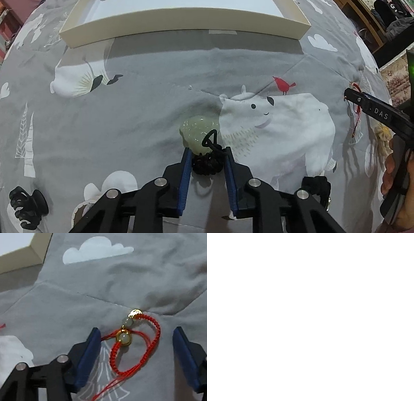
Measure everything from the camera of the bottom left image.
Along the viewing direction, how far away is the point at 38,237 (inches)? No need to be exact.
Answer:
6 in
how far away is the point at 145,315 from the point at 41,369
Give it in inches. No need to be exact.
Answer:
3 in
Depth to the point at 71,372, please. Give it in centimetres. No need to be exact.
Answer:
8 cm
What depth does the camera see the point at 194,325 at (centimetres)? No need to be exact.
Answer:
11 cm
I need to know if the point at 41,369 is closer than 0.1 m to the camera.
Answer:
Yes
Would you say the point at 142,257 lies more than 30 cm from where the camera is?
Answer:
No
